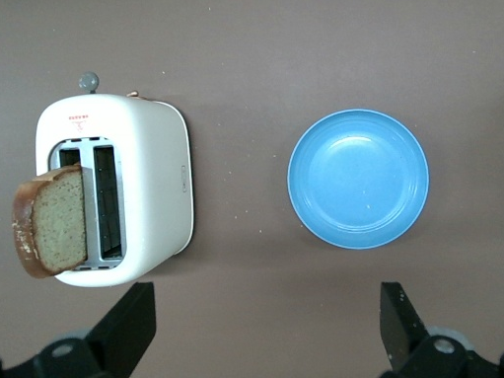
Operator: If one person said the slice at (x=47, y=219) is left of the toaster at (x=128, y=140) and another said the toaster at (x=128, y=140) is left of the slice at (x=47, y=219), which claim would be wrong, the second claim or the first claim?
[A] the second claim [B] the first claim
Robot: A
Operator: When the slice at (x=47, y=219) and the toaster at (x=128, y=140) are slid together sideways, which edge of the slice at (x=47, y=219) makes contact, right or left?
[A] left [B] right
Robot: B
